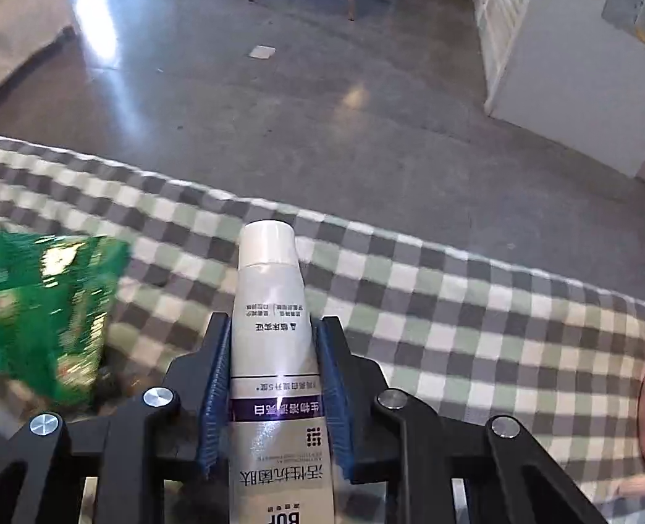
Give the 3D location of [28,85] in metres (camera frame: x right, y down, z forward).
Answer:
(-1.115, -0.663, 1.014)

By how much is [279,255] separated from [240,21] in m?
1.457

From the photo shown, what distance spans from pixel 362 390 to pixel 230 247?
0.283ft

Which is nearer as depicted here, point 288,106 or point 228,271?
point 228,271

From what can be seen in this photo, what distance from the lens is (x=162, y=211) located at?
15.2cm

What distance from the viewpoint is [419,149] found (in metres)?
0.920

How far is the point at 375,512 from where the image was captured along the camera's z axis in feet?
0.350

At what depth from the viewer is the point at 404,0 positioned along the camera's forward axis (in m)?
1.431

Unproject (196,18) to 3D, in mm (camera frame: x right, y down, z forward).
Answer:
(-481, -966, 1227)

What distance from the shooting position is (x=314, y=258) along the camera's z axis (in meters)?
0.146

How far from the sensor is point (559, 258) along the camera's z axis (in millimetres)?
793

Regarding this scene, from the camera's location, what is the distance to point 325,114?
37.73 inches

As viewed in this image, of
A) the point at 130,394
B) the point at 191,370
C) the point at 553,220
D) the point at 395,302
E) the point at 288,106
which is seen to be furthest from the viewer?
the point at 288,106

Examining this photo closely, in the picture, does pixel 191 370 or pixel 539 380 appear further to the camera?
pixel 539 380

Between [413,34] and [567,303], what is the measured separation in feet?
4.716

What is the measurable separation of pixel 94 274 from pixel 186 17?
155.2 centimetres

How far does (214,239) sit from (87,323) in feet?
0.200

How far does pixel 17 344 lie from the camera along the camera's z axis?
10.8 centimetres

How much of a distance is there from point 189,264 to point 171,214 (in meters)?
0.026

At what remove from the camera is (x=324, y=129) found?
3.048ft

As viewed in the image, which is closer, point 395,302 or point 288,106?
point 395,302

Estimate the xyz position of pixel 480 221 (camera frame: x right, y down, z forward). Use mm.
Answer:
(368, -85, 824)

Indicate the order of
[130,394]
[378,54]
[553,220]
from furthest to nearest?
1. [378,54]
2. [553,220]
3. [130,394]
